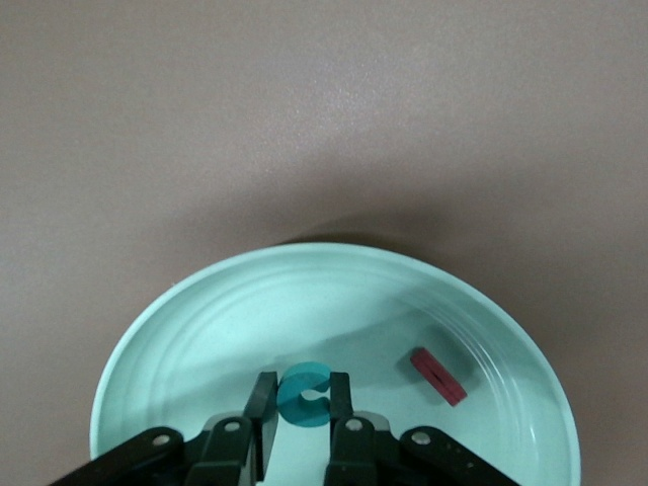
Q1. Give me the range from the camera to the spot at pixel (570, 298). (in millimeters) Digits only.
A1. 162

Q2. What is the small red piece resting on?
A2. The pale green plate

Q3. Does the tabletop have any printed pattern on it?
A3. No, it's plain

Q4. How far from the camera would you say the spot at pixel (458, 387) is (millimeters)? Digits only.
A4. 162

Q5. Where along the depth axis is the green plate near (204, 315), counting from the camera (millimeters)? Digits only.
A5. 161

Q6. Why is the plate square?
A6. The plate isn't square; it is round.

